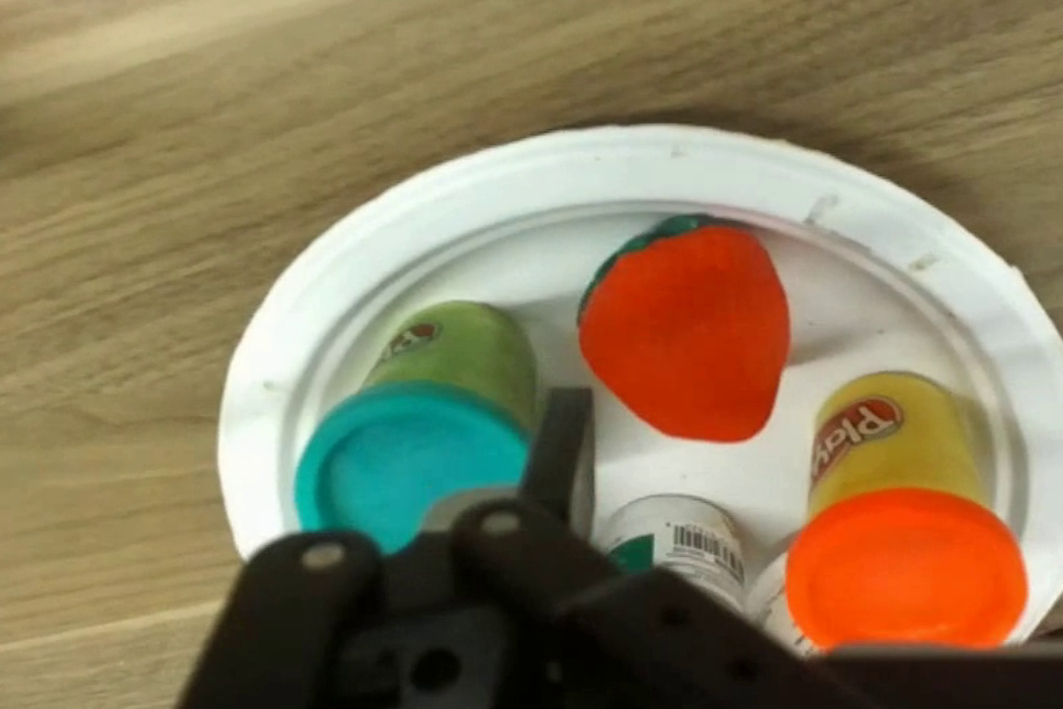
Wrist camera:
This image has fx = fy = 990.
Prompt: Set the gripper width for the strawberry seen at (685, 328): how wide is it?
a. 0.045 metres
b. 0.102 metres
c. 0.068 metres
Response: a.

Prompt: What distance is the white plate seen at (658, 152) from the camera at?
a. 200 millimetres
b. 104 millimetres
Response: a.

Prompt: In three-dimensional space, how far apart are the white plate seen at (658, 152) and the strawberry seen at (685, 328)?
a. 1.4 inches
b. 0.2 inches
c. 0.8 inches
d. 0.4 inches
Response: a.

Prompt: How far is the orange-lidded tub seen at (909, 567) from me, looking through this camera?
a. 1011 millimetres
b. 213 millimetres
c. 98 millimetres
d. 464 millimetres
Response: b.

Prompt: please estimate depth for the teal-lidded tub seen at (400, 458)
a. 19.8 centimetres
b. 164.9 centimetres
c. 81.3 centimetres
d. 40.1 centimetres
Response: a.

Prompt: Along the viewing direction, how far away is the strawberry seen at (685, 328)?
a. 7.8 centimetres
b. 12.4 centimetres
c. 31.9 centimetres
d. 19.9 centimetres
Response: d.

